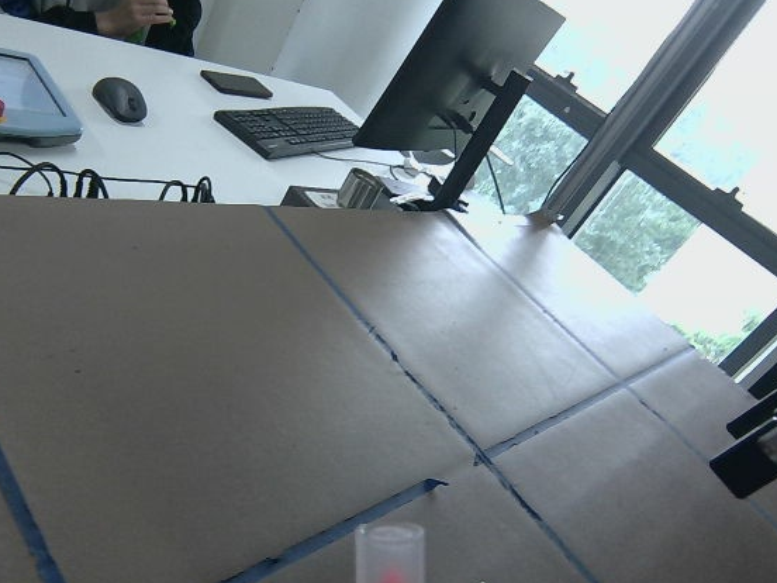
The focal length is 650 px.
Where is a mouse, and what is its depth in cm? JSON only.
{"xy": [121, 99], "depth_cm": 103.7}
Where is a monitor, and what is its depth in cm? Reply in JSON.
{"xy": [490, 28], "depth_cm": 108.1}
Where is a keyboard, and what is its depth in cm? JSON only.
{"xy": [275, 131], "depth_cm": 127.0}
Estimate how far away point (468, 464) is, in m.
0.605
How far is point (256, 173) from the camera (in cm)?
112.2
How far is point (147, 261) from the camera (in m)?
0.610
